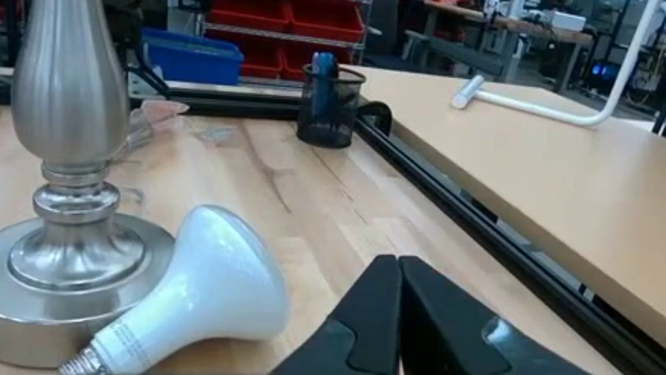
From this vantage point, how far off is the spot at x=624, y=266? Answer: 48.5 cm
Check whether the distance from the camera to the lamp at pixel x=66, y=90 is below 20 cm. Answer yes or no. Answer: No
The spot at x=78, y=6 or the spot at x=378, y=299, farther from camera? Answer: The spot at x=78, y=6
